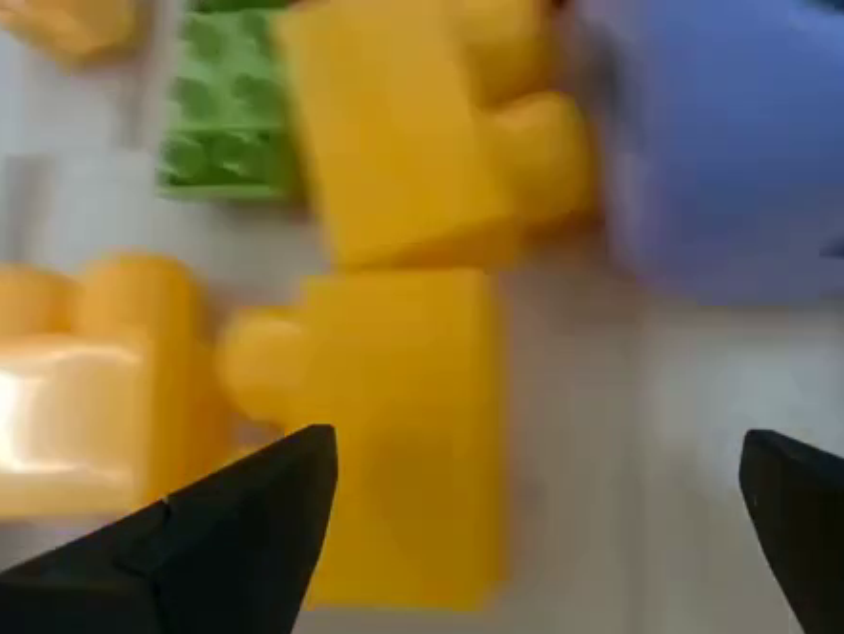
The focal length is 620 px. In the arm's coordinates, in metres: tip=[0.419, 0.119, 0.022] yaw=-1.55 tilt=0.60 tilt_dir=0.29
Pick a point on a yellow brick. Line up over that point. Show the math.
Yellow brick: pixel (409, 421)
Going straight down, the gripper lands at: (556, 457)
Gap right in the picture ≈ -0.025 m
Gap up in the picture ≈ 0.006 m
Picture right, in the arm's axes = (cos(yaw), sin(yaw)) = (cos(-1.55), sin(-1.55)) = (0.021, -1.000)
Picture up, in the arm's axes = (-sin(yaw), cos(yaw)) = (1.000, 0.021)
Move = gap right × picture right + gap up × picture up = -0.025 × (0.021, -1.000) + 0.006 × (1.000, 0.021) = (0.005, 0.025) m
Target = tip + move = (0.419, 0.119) + (0.005, 0.025) = (0.424, 0.144) m
Length of the move = √(0.005² + 0.025²) = 0.025 m
Already lined up (within 0.02 m)? 0.025 ≥ 0.02, so no
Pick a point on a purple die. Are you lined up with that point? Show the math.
Purple die: pixel (825, 132)
Going straight down, the gripper lands at: (556, 457)
Gap right in the picture ≈ 0.037 m
Gap up in the picture ≈ 0.034 m
Picture right, in the arm's axes = (cos(yaw), sin(yaw)) = (cos(-1.55), sin(-1.55)) = (0.021, -1.000)
Picture up, in the arm's axes = (-sin(yaw), cos(yaw)) = (1.000, 0.021)
Move = gap right × picture right + gap up × picture up = 0.037 × (0.021, -1.000) + 0.034 × (1.000, 0.021) = (0.035, -0.036) m
Target = tip + move = (0.419, 0.119) + (0.035, -0.036) = (0.454, 0.083) m
Length of the move = √(0.035² + (-0.036)²) = 0.050 m
Lined up (within 0.02 m)? 0.050 ≥ 0.02, so no
